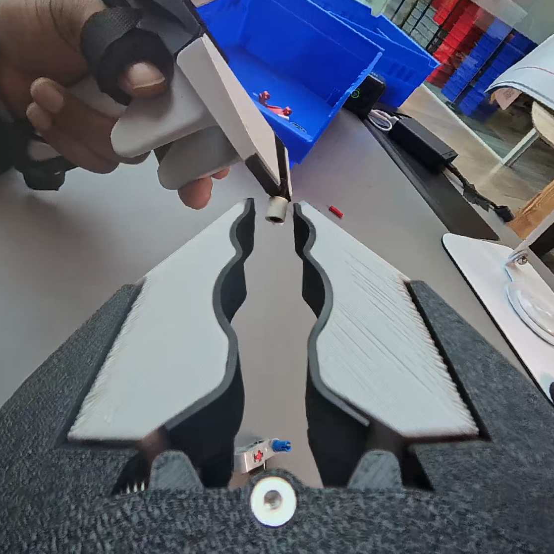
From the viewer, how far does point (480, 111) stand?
454.9 cm

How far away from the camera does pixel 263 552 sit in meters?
0.05

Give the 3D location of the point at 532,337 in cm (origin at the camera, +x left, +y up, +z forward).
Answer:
(-25.7, -5.7, 40.5)

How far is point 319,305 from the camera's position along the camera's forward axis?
101 millimetres

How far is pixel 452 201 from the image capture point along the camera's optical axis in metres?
0.56

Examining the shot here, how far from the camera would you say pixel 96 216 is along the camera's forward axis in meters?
0.26

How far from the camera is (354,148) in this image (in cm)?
52.5

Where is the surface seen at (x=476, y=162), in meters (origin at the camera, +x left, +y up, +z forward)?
(-1.741, 1.010, 3.377)

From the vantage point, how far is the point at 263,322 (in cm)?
26.6

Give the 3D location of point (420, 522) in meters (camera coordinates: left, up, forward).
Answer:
(-0.018, -0.030, 0.052)

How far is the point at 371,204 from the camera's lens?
17.47 inches

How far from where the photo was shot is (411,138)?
609mm

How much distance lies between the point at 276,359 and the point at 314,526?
0.20 meters

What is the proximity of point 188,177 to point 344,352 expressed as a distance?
0.449 feet
